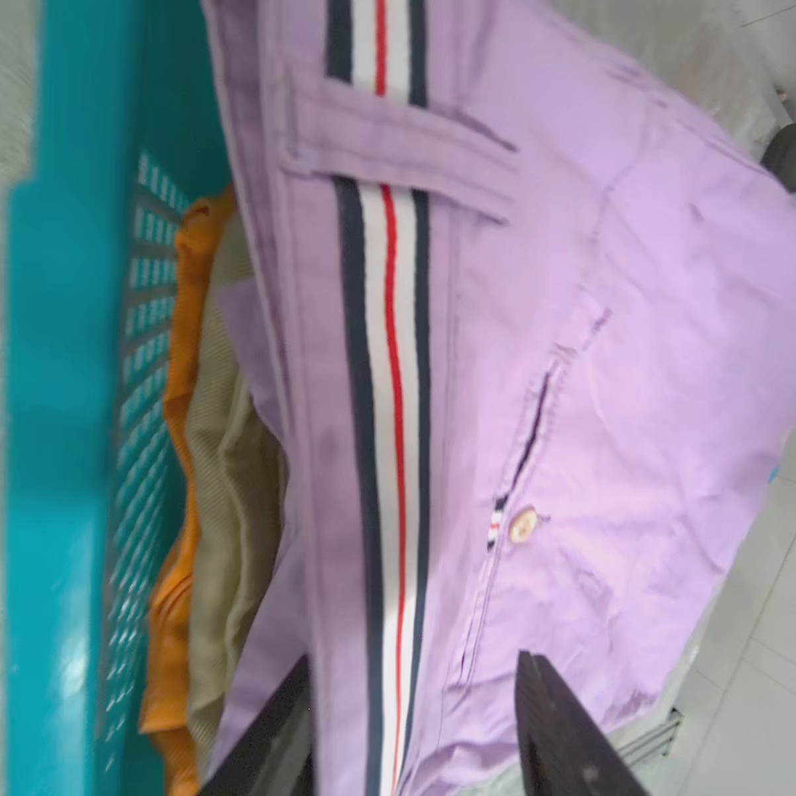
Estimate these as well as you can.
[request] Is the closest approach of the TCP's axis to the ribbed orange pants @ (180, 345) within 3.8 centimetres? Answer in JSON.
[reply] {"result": false}
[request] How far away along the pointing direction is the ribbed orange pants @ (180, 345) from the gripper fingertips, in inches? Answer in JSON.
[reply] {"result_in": 2.7}
